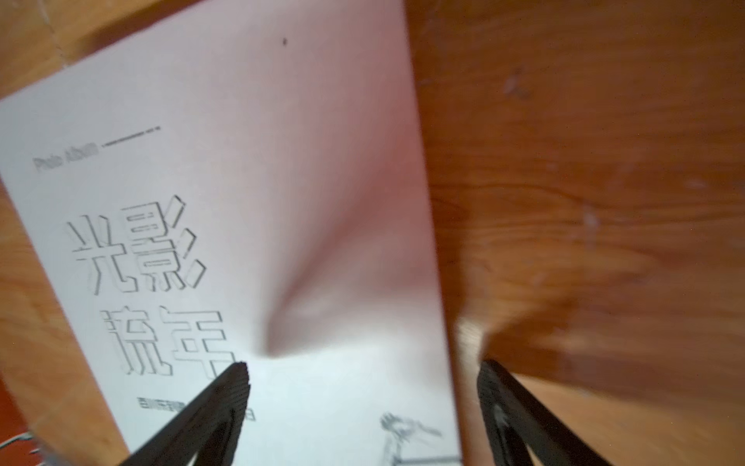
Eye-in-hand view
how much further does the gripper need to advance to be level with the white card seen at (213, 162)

2.8 centimeters.

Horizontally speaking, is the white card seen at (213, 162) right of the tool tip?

Nope.

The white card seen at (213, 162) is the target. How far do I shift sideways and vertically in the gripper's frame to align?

5.4 centimeters left and 6.6 centimeters up.

